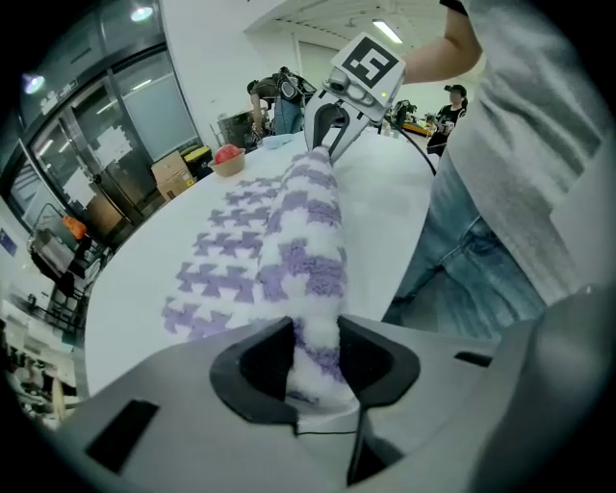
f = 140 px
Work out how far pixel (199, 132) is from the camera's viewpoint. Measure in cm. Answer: roughly 254.9 centimeters
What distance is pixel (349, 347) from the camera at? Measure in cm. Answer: roughly 8.0 centimeters
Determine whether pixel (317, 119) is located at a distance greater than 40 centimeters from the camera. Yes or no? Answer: no
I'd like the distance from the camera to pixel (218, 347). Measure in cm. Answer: roughly 6.0 centimeters
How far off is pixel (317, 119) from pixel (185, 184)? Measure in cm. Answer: roughly 332.3 centimeters
